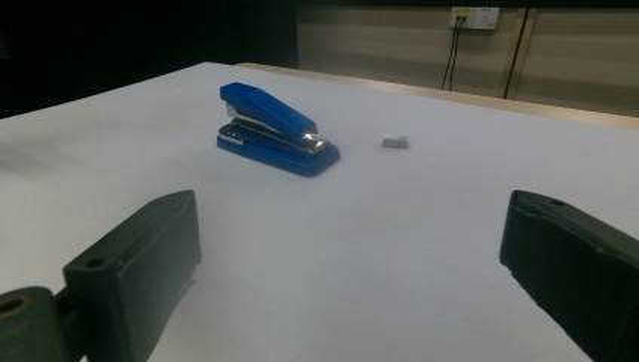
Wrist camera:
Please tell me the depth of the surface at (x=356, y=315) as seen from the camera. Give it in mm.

174

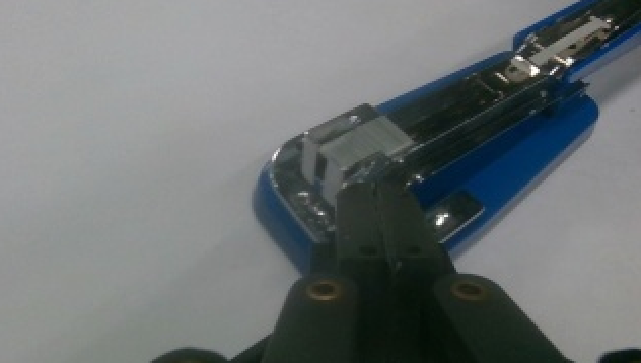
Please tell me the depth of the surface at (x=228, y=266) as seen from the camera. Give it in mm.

124

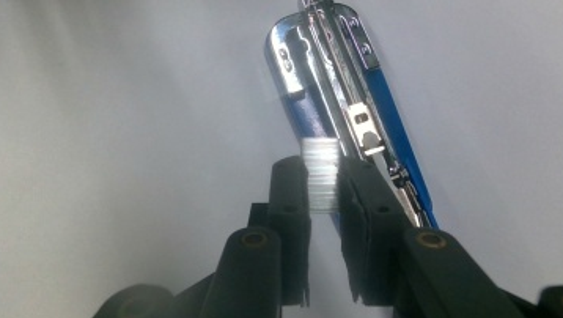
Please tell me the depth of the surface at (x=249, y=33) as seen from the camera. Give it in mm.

211

